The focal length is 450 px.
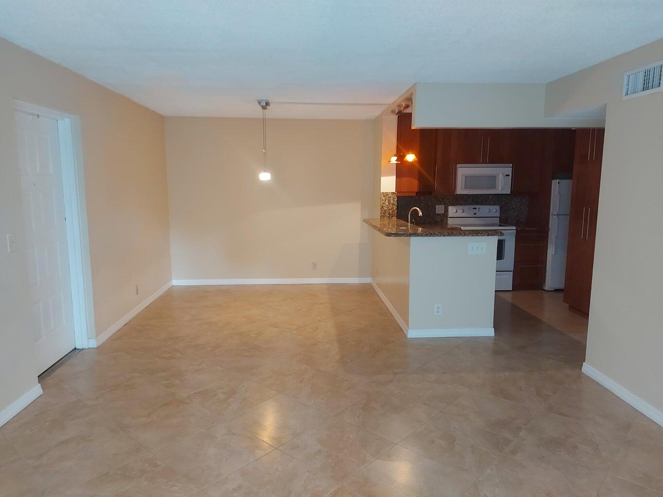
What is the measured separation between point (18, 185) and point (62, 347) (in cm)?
156

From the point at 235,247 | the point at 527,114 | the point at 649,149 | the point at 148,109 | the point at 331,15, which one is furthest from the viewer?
the point at 235,247

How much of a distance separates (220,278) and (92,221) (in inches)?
109

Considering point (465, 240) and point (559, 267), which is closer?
point (465, 240)

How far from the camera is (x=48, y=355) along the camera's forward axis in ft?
12.0

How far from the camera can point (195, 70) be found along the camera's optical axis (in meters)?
3.59

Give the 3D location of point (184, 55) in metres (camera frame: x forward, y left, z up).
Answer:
(3.17, 1.04, 1.38)

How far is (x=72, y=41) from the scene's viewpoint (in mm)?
2887

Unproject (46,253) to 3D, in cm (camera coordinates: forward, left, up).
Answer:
(360, 230, -4)

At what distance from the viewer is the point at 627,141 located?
10.2 ft

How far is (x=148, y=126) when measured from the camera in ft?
18.5

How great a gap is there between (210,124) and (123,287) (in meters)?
2.71

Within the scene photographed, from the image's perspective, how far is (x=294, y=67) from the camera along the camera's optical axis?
11.5 ft

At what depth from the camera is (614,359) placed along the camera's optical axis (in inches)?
129

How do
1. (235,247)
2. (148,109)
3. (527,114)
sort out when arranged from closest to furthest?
(527,114) → (148,109) → (235,247)

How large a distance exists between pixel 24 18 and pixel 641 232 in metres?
4.00

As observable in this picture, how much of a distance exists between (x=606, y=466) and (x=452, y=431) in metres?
0.82

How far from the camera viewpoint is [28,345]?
123 inches

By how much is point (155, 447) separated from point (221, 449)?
39cm

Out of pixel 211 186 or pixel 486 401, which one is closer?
pixel 486 401

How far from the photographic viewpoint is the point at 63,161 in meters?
3.84

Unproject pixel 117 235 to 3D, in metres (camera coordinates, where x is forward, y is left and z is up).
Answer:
(4.67, 2.24, 0.13)

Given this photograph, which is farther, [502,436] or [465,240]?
[465,240]
